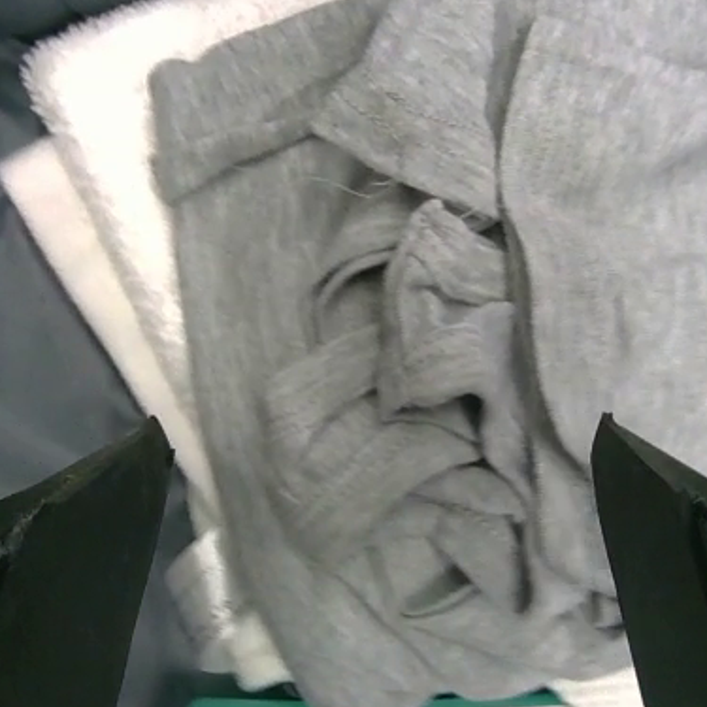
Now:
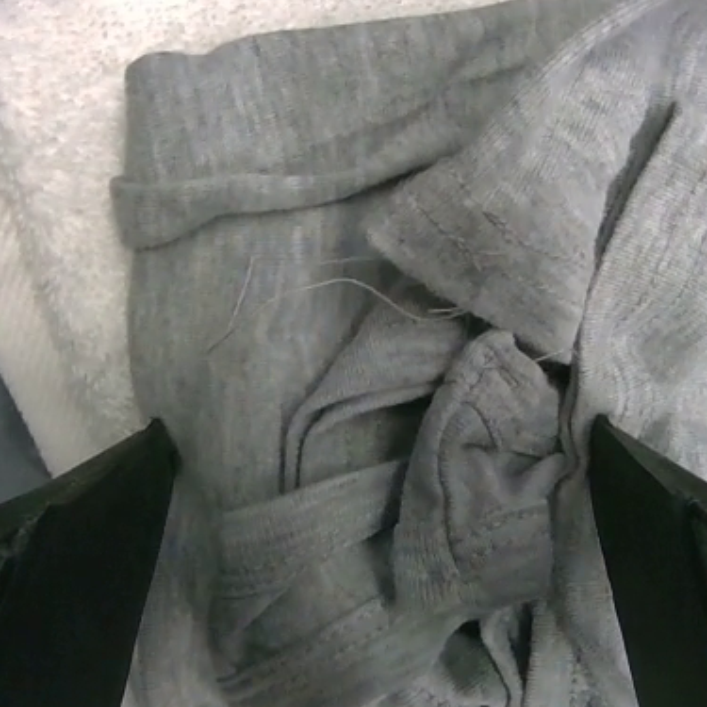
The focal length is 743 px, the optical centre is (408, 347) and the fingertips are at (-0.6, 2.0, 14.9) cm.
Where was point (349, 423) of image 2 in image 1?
[344, 294]
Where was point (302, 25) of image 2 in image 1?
[259, 27]
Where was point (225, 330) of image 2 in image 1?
[247, 249]
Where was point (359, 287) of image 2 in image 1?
[334, 190]
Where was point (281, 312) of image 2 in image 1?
[285, 225]
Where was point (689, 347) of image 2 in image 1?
[596, 190]
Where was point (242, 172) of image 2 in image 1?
[235, 127]
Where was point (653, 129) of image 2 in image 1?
[523, 41]
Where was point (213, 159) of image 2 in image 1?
[215, 125]
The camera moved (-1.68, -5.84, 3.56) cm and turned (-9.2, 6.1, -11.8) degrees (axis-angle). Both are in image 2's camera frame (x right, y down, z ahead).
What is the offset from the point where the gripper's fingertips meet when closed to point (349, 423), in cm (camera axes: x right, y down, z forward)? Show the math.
In image 1: (344, 294)
Lens distortion: small
Corrected for the turn = (344, 294) rotated by (9.2, -6.1, 11.8) degrees = (286, 150)
Shift in y = 150 − 423 = -273 px
Pixels from centre = 150 − 347 = -197 px
Depth = (focal length × move down − pixels from centre × move ahead) ÷ shift = (743 × (-5.84) − (-197) × 3.56) ÷ (-273) = (-4339.12 − (-701.32)) ÷ (-273) = -3637.8 ÷ (-273) = 13.3 cm
Right of the camera = (x − centre x) × depth ÷ focal length = (349 − 408) × 13.3 ÷ 743 = -1.1 cm
Down from the camera = (y − centre y) × depth ÷ focal length = (423 − 347) × 13.3 ÷ 743 = 1.4 cm
From the fingertips = (right, down, depth) − fingertips = (-1.1, 1.4, 13.3) − (-0.6, 2.0, 14.9) = (-0.5, -0.6, -1.6) cm
Between the fingers? maybe
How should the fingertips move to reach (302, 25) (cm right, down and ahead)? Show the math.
In image 1: (259, 27)
Lens distortion: small
Corrected for the turn = (259, 27) rotated by (9.2, -6.1, 11.8) degrees = (248, -172)
Shift in y = -172 − 25 = -197 px
Pixels from centre = -172 − 347 = -519 px
Depth = (focal length × move down − pixels from centre × move ahead) ÷ shift = (743 × (-5.84) − (-519) × 3.56) ÷ (-197) = (-4339.12 − (-1847.64)) ÷ (-197) = -2491.48 ÷ (-197) = 12.6 cm
Right of the camera = (x − centre x) × depth ÷ focal length = (302 − 408) × 12.6 ÷ 743 = -1.8 cm
Down from the camera = (y − centre y) × depth ÷ focal length = (25 − 347) × 12.6 ÷ 743 = -5.5 cm
From the fingertips = (right, down, depth) − fingertips = (-1.8, -5.5, 12.6) − (-0.6, 2.0, 14.9) = (-1.2, -7.5, -2.3) cm
Between the fingers? no
